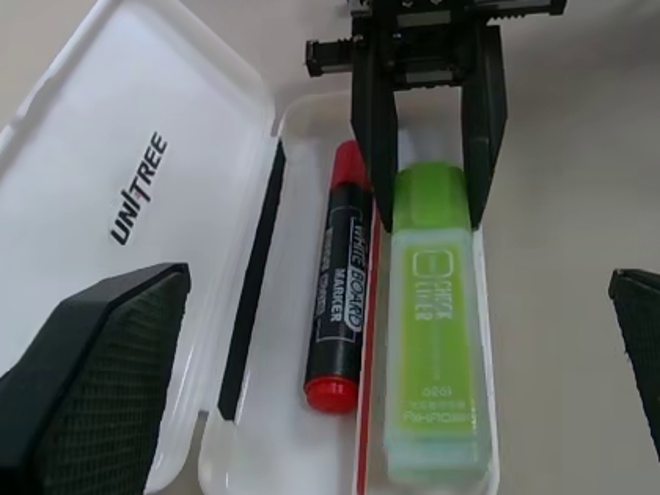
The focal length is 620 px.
How distant is the green highlighter from the red marker? Give it in centimeters. Tell me briefly.
=> About 4.9 centimeters.
Would a 1 centimeter slot accommodate the green highlighter widthwise? Answer yes or no.
=> No
Where along the depth axis is the green highlighter, counting from the camera? Give it in centimeters. Tell me briefly.
=> Looks like 19.1 centimeters.
